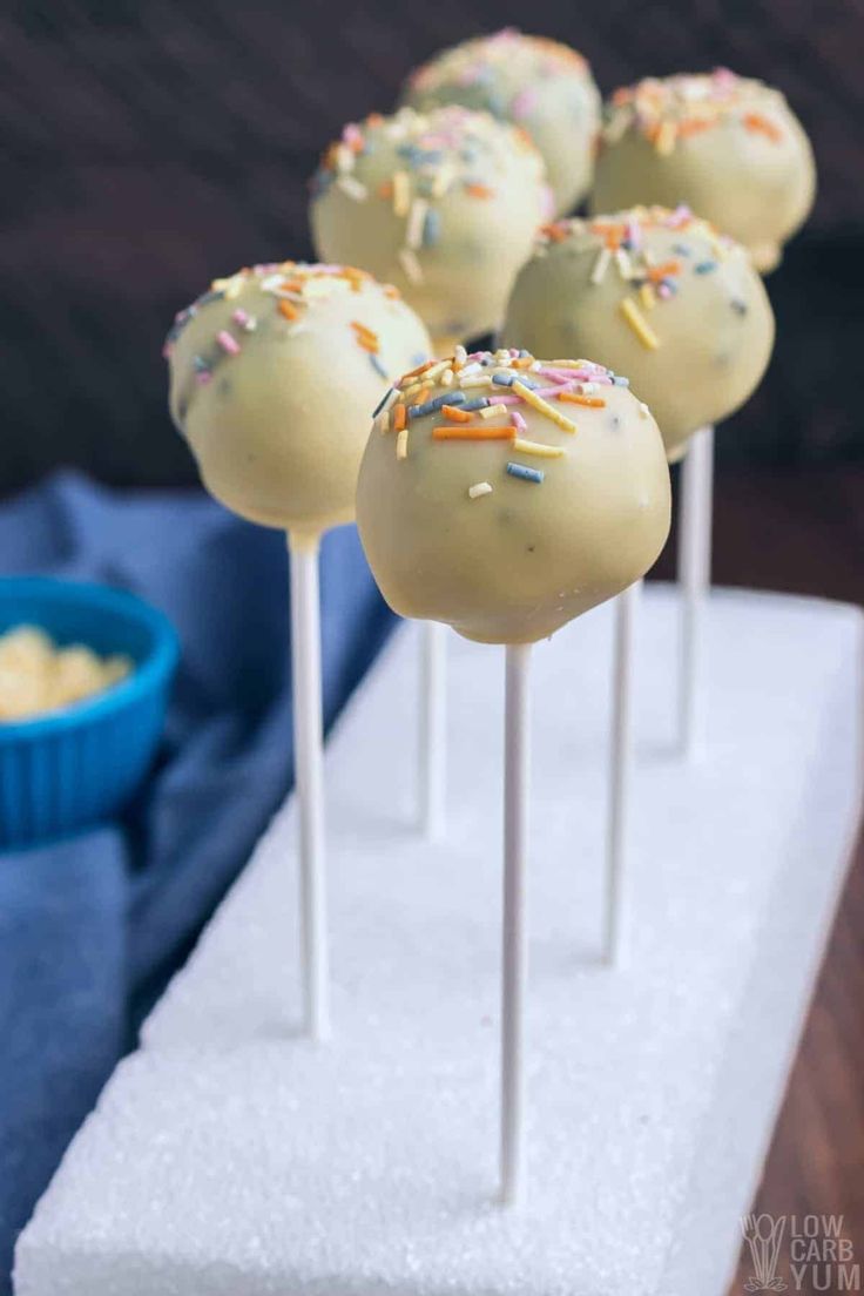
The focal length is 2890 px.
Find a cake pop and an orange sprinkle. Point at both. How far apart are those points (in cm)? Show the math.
Cake pop: at (513, 555), depth ≈ 35.1 cm
Orange sprinkle: at (474, 433), depth ≈ 35.1 cm
Difference across the image ≈ 1.6 cm
Depth difference = 35.1 − 35.1 = 0.0 cm
Total distance = √(difference across the image² + depth difference²) = √(1.6² + 0.0²) = 1.6 cm
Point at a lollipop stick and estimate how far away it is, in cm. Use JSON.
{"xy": [513, 920], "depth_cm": 38.8}
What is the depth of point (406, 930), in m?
0.466
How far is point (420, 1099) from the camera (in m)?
0.421
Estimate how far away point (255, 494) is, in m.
0.398
